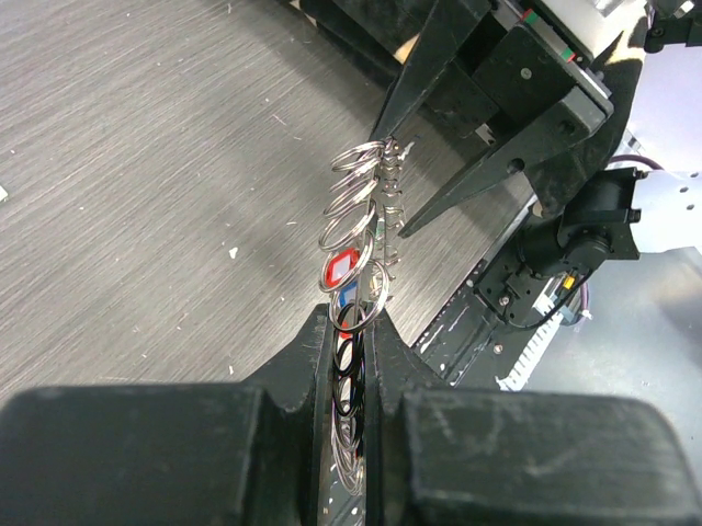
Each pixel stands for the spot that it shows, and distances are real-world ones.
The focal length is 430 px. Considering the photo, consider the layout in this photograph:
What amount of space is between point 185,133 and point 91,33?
0.13 meters

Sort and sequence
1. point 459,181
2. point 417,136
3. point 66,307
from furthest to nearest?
point 417,136 > point 66,307 > point 459,181

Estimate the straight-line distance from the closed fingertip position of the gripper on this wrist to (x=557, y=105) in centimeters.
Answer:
13.8

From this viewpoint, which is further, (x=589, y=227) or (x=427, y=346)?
(x=427, y=346)

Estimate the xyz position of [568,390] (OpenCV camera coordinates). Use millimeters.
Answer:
(258, 149, 506)

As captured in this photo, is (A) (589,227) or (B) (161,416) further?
(A) (589,227)

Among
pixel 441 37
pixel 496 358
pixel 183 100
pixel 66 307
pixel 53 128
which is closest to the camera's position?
pixel 441 37

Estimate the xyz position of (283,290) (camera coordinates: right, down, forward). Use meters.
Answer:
(-0.065, 0.025, 0.412)

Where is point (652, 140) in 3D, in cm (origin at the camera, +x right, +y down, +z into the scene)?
(46.3, -19.1, 65.5)

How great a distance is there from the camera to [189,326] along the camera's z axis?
0.38 meters

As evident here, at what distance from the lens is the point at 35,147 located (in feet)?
1.19

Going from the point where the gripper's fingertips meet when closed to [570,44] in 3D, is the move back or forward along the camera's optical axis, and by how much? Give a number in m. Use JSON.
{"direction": "forward", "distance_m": 0.038}

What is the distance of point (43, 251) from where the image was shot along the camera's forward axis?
34.7 centimetres

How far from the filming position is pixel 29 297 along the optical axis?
0.34 metres

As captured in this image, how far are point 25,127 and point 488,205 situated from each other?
1.571ft

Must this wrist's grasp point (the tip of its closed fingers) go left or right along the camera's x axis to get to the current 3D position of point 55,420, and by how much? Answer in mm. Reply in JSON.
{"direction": "left", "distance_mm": 21}

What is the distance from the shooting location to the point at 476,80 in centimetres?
23.0

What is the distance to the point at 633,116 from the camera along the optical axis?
0.65 metres

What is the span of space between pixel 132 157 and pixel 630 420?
43.4 centimetres

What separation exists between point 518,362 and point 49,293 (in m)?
0.46

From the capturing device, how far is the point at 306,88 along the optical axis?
473 millimetres

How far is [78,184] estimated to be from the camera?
368 mm

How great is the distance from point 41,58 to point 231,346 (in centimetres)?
31.0

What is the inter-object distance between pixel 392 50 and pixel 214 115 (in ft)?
0.61

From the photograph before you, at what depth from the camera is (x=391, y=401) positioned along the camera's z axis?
67 millimetres

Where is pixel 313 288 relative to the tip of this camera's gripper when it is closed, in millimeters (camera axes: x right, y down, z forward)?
(-35, 7, 274)

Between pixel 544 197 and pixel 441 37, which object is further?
pixel 544 197
